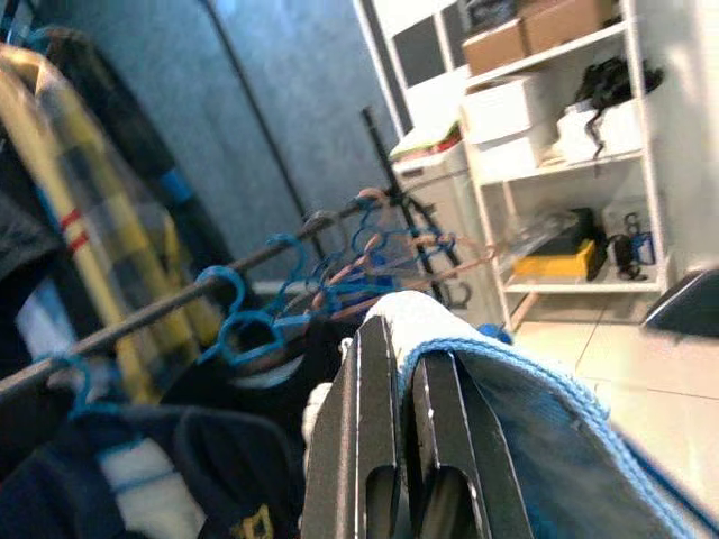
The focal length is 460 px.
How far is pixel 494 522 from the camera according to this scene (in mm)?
62

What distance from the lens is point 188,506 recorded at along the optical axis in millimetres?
484

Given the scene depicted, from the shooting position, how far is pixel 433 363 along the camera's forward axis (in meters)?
0.080

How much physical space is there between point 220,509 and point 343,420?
49.1cm

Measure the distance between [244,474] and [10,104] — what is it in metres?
0.517

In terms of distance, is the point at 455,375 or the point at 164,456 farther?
the point at 164,456

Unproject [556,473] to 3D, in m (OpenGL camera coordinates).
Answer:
(0.039, -0.041, -0.090)

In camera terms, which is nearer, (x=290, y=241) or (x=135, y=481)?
(x=135, y=481)

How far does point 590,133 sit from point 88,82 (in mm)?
1348

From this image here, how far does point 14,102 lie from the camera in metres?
0.550

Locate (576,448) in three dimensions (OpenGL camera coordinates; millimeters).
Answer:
(40, -34, -83)

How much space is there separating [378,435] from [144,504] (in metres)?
0.531

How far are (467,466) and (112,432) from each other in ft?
1.674

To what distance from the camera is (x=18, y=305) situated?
499 millimetres

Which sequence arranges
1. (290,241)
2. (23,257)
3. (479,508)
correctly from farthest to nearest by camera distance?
(290,241) > (23,257) > (479,508)

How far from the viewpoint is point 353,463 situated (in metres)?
0.067

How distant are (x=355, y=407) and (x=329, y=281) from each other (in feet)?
1.972

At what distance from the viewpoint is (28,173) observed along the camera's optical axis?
0.546 metres

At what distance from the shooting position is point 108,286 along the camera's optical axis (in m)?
0.569

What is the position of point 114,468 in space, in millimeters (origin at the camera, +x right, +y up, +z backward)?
(-264, -215, -479)

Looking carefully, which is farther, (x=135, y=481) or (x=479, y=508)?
(x=135, y=481)

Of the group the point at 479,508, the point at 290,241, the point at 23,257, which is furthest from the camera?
the point at 290,241

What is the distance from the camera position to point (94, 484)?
1.572ft
